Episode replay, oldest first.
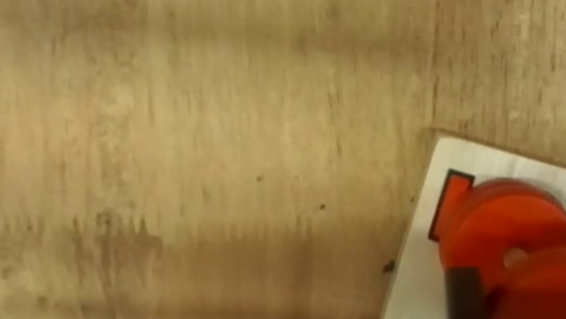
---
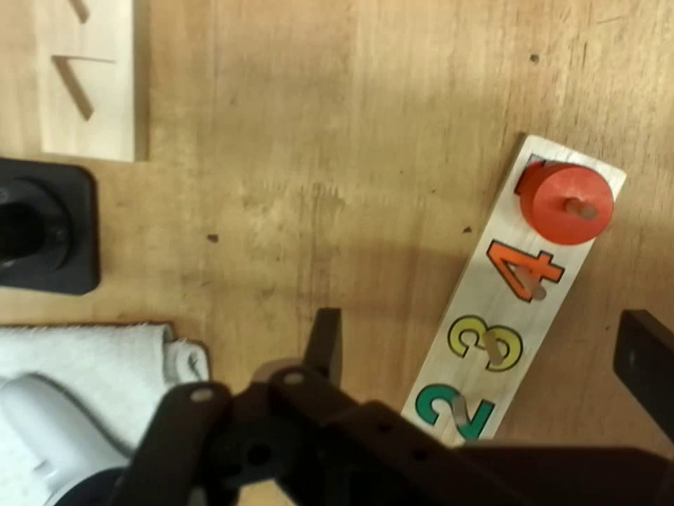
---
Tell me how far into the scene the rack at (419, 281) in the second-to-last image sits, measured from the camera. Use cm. 22.6cm
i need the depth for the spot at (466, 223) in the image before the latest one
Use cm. 19.7cm
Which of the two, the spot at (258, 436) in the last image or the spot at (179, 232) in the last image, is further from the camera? the spot at (179, 232) in the last image
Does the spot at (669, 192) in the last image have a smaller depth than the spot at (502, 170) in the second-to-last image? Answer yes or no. no
